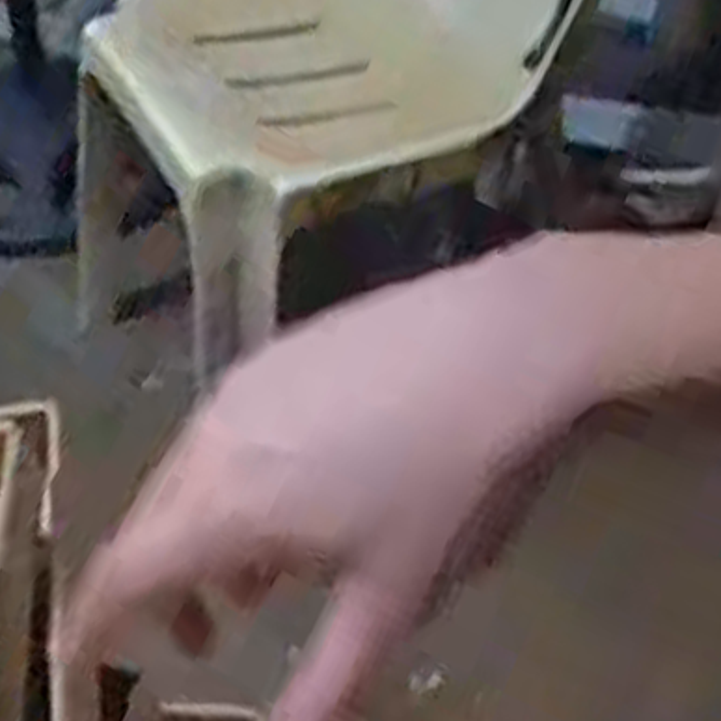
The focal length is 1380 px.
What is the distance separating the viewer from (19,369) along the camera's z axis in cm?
154.3

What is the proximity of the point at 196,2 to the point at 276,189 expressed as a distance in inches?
9.52

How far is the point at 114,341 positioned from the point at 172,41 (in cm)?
40.8

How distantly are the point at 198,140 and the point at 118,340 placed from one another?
47.4 centimetres

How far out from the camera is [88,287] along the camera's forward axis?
1.481 m

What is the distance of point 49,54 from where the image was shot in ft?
5.768

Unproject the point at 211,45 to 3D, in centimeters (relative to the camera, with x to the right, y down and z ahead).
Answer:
(-13.2, -28.1, 121.4)

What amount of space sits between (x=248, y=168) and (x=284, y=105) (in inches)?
8.48

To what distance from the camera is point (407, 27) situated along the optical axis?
1.354 meters

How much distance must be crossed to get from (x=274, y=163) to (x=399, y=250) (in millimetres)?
132

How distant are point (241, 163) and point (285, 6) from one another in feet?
0.686

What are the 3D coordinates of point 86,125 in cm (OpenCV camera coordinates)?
(-27.5, -23.6, 136.4)

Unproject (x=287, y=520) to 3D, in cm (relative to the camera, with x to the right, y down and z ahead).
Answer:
(-2.2, 4.7, 41.7)

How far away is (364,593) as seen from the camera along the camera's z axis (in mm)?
431

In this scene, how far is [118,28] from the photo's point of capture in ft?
3.796

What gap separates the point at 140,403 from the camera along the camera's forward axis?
151.4 centimetres

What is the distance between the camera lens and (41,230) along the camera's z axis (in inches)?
64.88

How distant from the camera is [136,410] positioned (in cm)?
151.8
